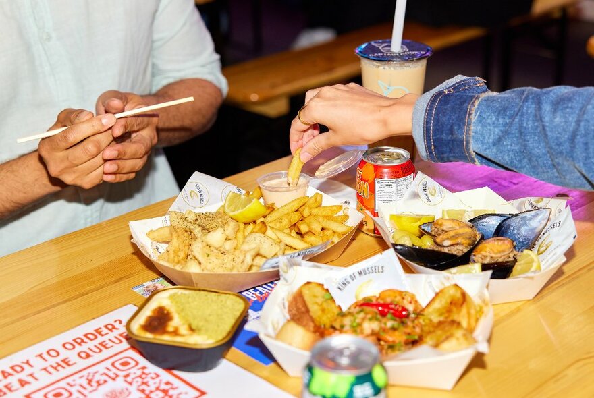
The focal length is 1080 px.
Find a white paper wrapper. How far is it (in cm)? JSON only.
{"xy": [366, 285], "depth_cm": 107.4}
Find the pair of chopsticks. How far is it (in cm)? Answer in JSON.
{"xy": [116, 115], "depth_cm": 127.4}
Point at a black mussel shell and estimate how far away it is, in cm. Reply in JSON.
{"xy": [433, 256], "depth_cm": 108.8}
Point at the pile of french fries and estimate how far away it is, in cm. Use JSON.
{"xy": [298, 223], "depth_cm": 121.6}
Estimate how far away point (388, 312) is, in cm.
102.0
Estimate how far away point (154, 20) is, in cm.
157.2
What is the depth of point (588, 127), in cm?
104.5
